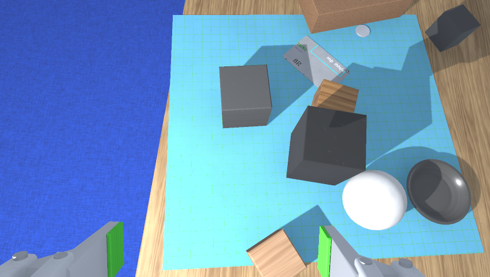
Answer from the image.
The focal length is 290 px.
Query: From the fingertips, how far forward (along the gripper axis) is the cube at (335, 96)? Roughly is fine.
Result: 22 centimeters
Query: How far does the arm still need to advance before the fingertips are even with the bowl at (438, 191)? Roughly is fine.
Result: 21 centimeters
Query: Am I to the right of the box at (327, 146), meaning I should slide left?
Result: No
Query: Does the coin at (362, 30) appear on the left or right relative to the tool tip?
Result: Right
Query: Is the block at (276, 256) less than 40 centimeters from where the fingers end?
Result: Yes
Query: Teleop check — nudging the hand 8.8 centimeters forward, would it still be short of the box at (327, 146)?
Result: Yes
